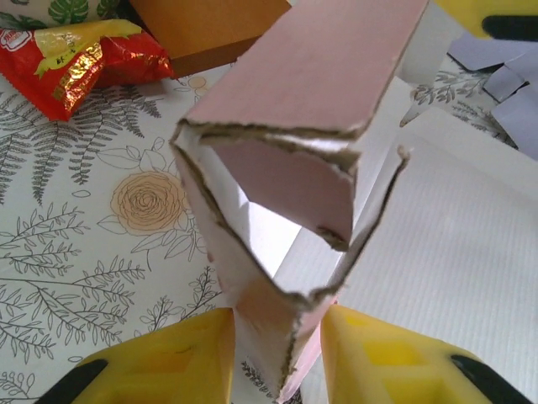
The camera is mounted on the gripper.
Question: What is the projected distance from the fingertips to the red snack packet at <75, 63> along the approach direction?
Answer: 124 millimeters.

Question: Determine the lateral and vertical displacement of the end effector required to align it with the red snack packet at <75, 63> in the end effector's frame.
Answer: Left 111 millimeters / up 63 millimeters.

